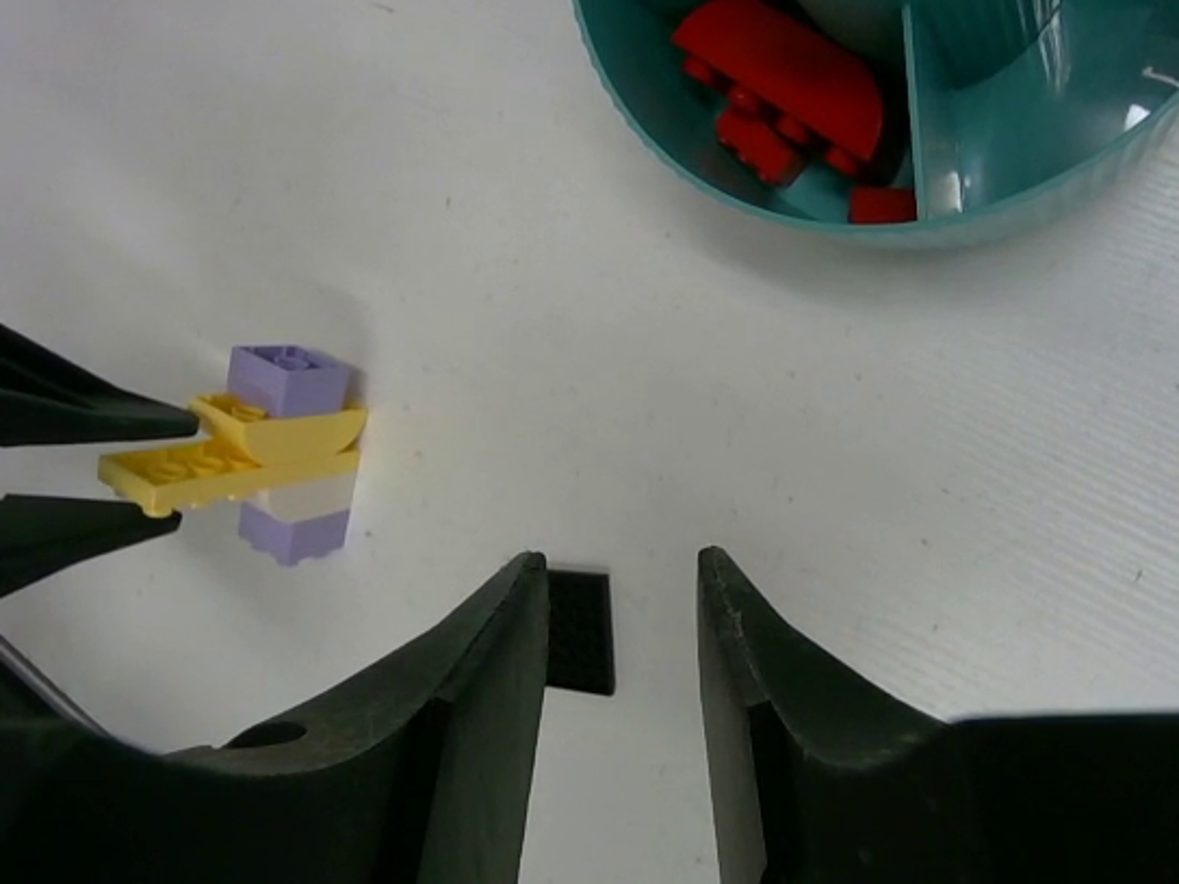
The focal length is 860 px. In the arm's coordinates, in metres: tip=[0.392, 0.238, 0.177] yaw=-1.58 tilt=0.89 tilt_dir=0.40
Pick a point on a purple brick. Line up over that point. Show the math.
Purple brick: pixel (289, 380)
Where the gripper would land: (837, 480)
Offset right in the picture ~ -0.197 m
Offset up in the picture ~ 0.035 m
Picture right, in the arm's axes = (cos(yaw), sin(yaw)) = (cos(-1.58), sin(-1.58)) = (-0.009, -1.000)
Picture up, in the arm's axes = (-sin(yaw), cos(yaw)) = (1.000, -0.009)
Move = offset right * picture right + offset up * picture up = -0.197 * (-0.009, -1.000) + 0.035 * (1.000, -0.009) = (0.037, 0.197) m
Goal = tip + move = (0.392, 0.238) + (0.037, 0.197) = (0.429, 0.435) m
Length of the move = sqrt(0.037**2 + 0.197**2) = 0.200 m
Lined up before the move (within 0.02 m)? 0.200 >= 0.02, so no
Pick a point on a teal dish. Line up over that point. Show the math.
Teal dish: pixel (1050, 50)
Where the gripper would land: (837, 480)
Offset right in the picture ~ 0.062 m
Offset up in the picture ~ 0.117 m
Picture right, in the arm's axes = (cos(yaw), sin(yaw)) = (cos(-1.58), sin(-1.58)) = (-0.009, -1.000)
Picture up, in the arm's axes = (-sin(yaw), cos(yaw)) = (1.000, -0.009)
Move = offset right * picture right + offset up * picture up = 0.062 * (-0.009, -1.000) + 0.117 * (1.000, -0.009) = (0.116, -0.063) m
Goal = tip + move = (0.392, 0.238) + (0.116, -0.063) = (0.508, 0.175) m
Length of the move = sqrt(0.116**2 + (-0.063)**2) = 0.132 m
Lined up before the move (within 0.02 m)? 0.132 >= 0.02, so no
